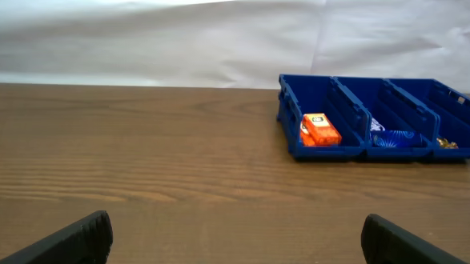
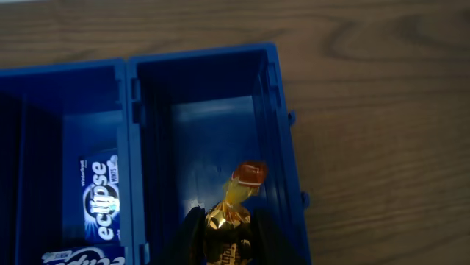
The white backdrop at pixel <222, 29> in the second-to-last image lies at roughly 54 centimeters from the camera.
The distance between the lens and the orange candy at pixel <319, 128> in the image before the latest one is 39 centimeters.
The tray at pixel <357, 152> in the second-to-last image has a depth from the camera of 37 centimeters.
